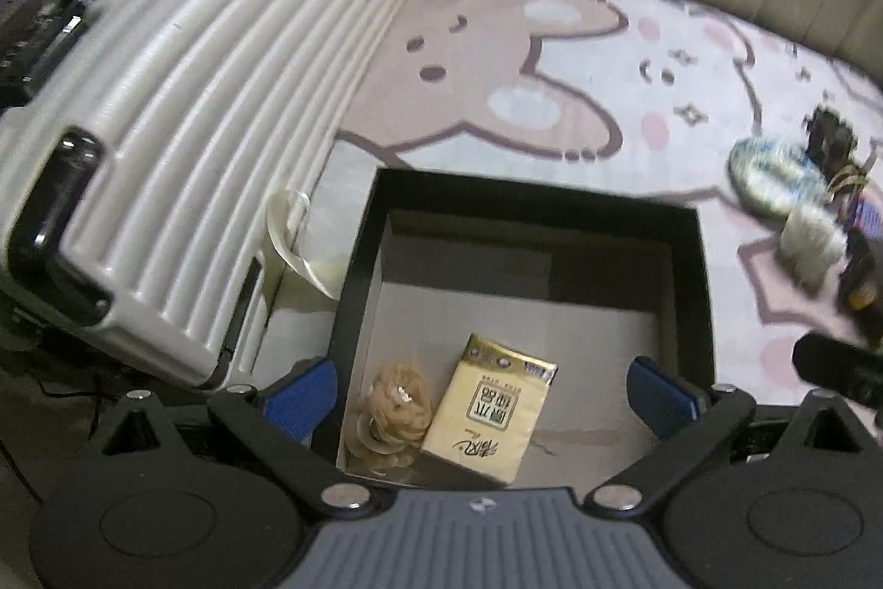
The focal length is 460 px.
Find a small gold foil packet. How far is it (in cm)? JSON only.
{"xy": [484, 421], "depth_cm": 23.7}
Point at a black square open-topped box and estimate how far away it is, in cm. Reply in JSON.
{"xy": [587, 282], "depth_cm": 30.6}
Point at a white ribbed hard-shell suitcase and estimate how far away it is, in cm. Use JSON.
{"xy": [206, 87], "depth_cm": 18.6}
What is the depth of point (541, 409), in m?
0.266
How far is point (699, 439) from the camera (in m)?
0.072
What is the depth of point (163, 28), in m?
0.147
